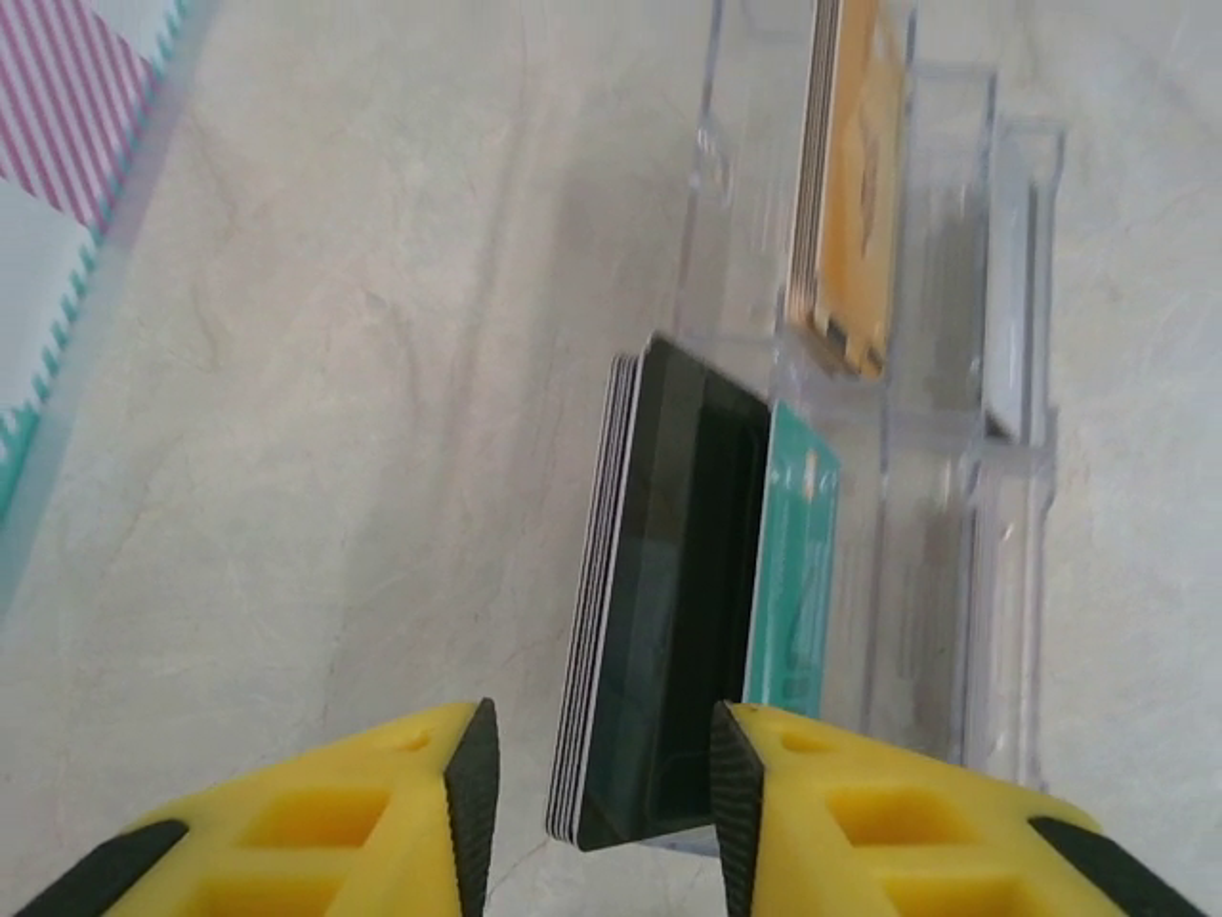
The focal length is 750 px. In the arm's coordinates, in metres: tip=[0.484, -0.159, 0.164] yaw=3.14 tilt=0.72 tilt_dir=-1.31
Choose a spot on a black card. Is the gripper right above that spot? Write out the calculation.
Black card: pixel (657, 612)
Spot straight below the gripper: (654, 715)
Offset right in the picture ≈ 0.001 m
Offset up in the picture ≈ 0.017 m
Picture right, in the arm's axes = (cos(yaw), sin(yaw)) = (cos(3.14), sin(3.14)) = (-1.000, 0.002)
Picture up, in the arm's axes = (-sin(yaw), cos(yaw)) = (-0.002, -1.000)
Move = offset right * picture right + offset up * picture up = 0.001 * (-1.000, 0.002) + 0.017 * (-0.002, -1.000) = (-0.001, -0.017) m
Goal = tip + move = (0.484, -0.159) + (-0.001, -0.017) = (0.483, -0.176) m
Distance to move = sqrt((-0.001)^2 + (-0.017)^2) = 0.017 m
Lined up (within 0.02 m)? 0.017 < 0.02, so yes
